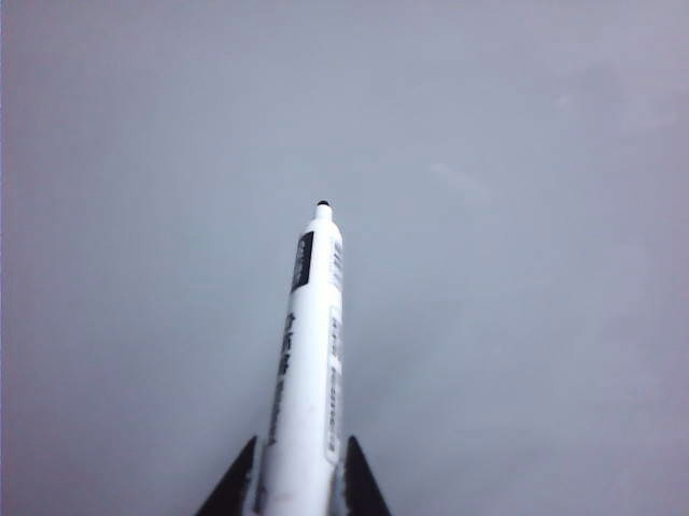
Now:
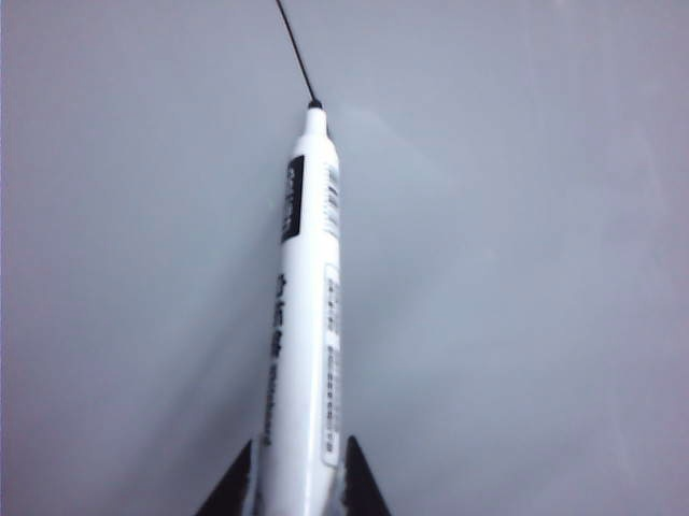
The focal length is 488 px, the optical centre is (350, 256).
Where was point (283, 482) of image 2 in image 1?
moved
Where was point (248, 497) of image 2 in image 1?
on the gripper
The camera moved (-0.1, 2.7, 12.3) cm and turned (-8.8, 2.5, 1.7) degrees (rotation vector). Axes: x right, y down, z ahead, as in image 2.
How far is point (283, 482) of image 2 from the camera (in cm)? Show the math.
Match in image 1: it moved, so can't triangulate
Estimated depth ≈ 8.1 cm
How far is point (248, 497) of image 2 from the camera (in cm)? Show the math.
Match in image 1: it moves with the camera, so can't triangulate
Estimated depth ≈ 7.9 cm
